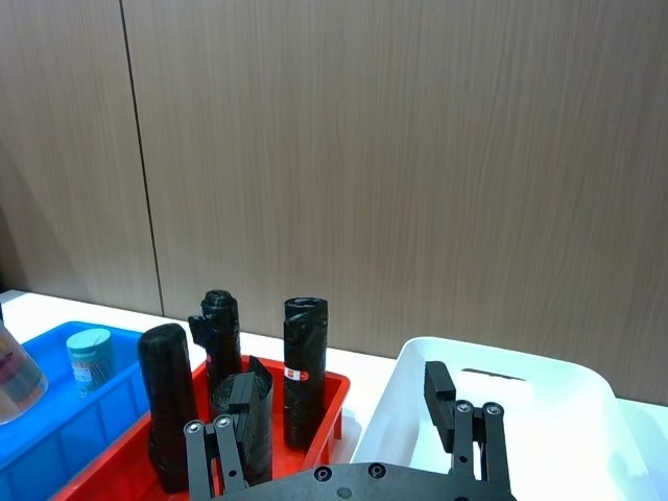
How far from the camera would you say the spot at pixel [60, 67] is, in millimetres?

Approximately 654 millimetres.

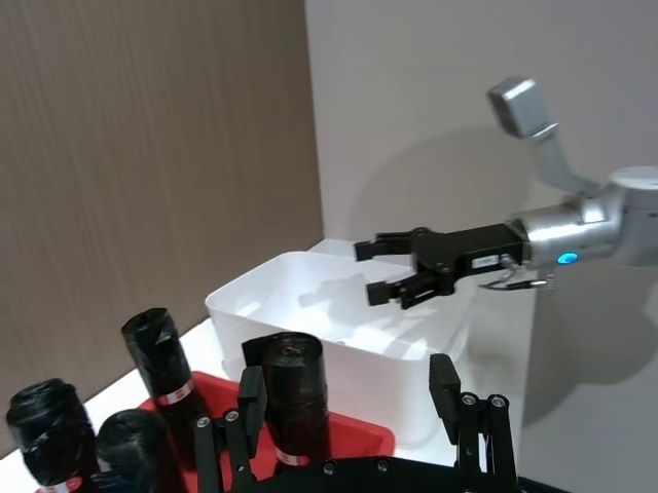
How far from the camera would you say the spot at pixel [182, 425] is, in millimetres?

Approximately 372 millimetres.

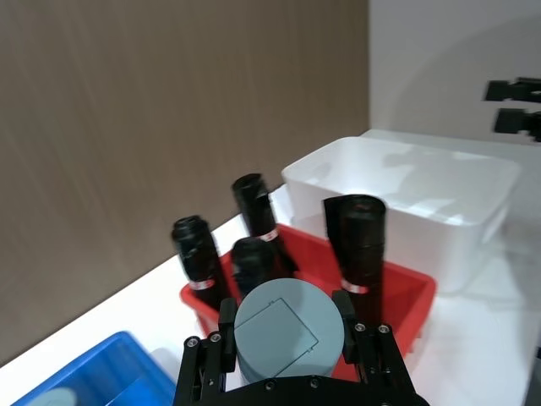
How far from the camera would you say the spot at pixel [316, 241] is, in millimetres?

Approximately 439 millimetres.

